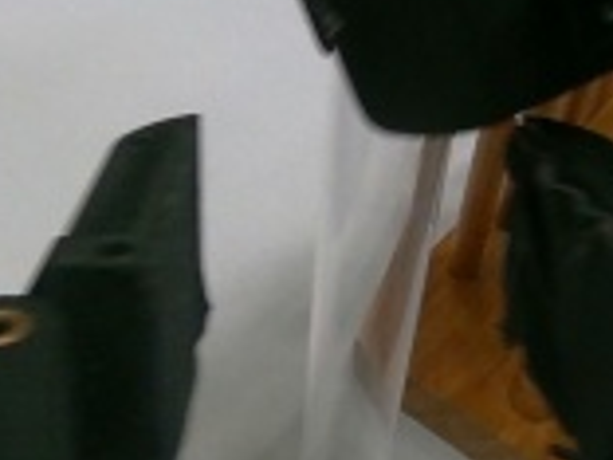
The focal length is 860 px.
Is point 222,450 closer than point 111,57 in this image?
Yes

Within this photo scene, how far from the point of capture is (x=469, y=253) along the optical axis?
0.850ft

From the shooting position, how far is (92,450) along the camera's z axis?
0.271ft

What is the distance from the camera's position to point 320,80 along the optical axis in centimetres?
35.7

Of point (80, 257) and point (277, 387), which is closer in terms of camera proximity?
point (80, 257)

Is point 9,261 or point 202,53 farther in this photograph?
point 202,53

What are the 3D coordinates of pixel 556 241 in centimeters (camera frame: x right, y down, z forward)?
(2.5, 0.1, 8.7)

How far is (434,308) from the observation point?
25.5cm

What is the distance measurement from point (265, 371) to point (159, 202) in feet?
0.558

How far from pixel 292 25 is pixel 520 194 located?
303mm

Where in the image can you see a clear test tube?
(371, 316)

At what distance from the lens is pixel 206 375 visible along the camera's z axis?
24.7 centimetres

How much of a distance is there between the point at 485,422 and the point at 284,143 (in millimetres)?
139

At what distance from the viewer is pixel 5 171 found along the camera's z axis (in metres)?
0.299

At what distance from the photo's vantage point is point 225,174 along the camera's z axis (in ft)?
1.011

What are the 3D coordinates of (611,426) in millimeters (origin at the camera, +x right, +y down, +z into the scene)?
(28, 18, 80)

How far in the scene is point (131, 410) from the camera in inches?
3.19

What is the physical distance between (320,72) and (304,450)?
182mm
